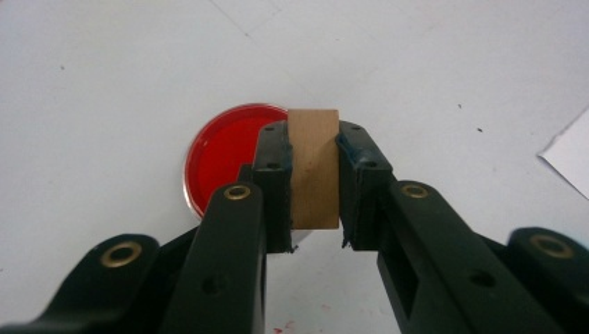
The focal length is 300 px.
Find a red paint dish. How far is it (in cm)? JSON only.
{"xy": [221, 149], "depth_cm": 17.1}
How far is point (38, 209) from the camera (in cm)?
17.9
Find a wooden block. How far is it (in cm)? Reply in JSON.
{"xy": [313, 124], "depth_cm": 9.9}
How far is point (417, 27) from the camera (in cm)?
20.2
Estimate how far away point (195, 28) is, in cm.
21.0
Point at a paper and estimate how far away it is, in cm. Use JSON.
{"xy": [566, 155], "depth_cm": 17.3}
